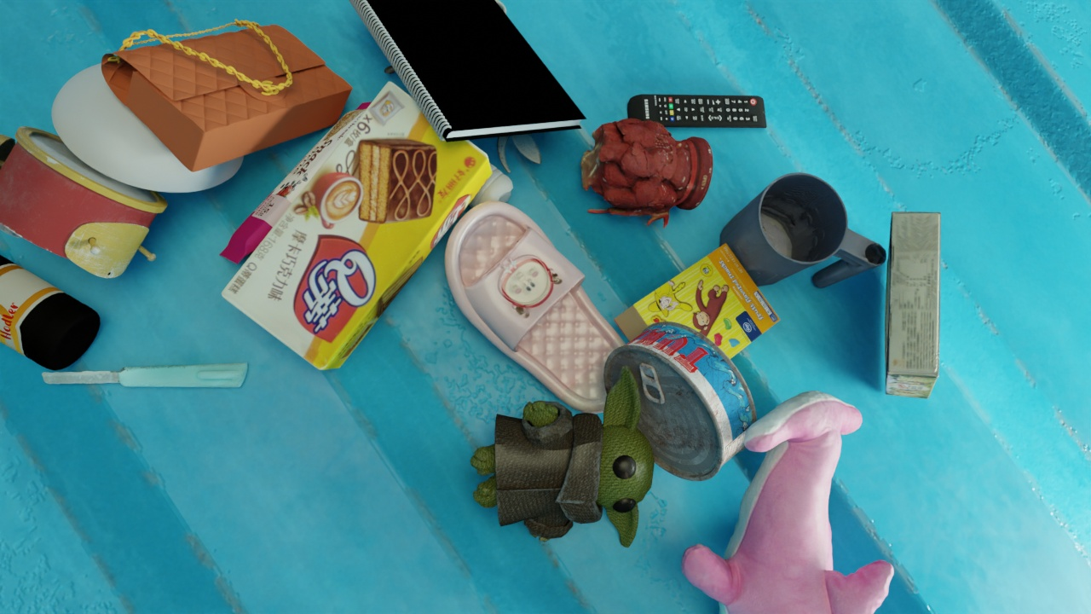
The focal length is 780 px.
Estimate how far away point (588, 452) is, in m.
0.623
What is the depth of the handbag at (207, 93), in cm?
66.4
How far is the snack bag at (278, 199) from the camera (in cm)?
70.1
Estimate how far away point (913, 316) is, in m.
0.696
